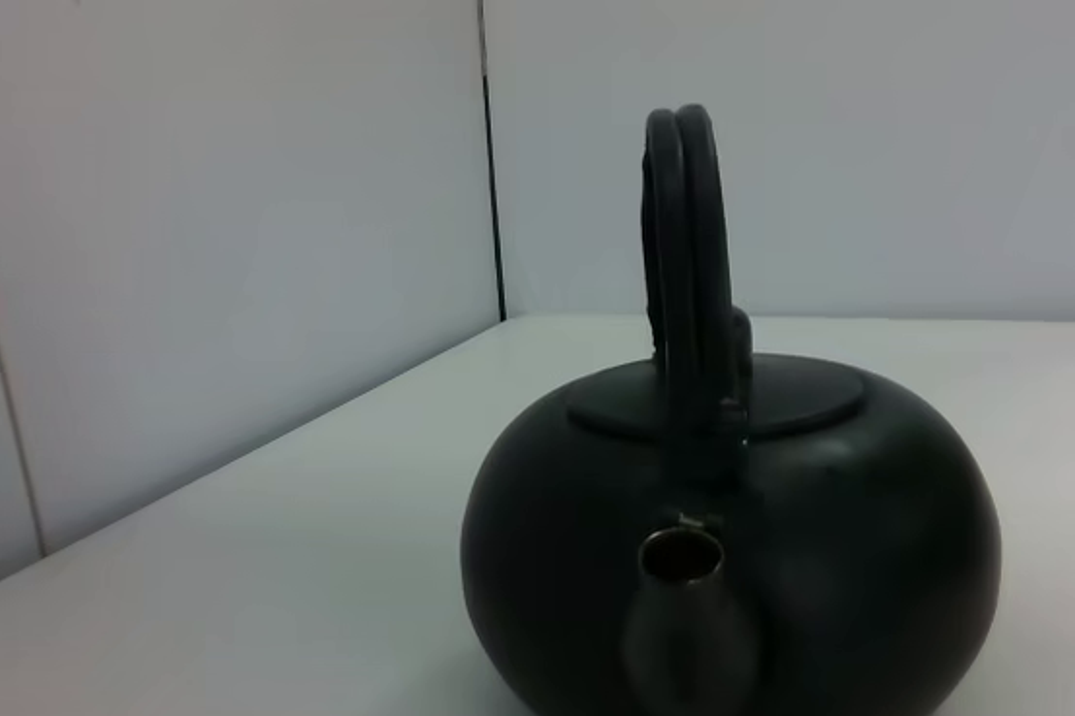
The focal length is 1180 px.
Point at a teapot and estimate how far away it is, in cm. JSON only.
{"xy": [784, 552], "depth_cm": 25.4}
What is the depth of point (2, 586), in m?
0.465
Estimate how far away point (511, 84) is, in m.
0.777
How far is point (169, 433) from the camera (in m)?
0.560
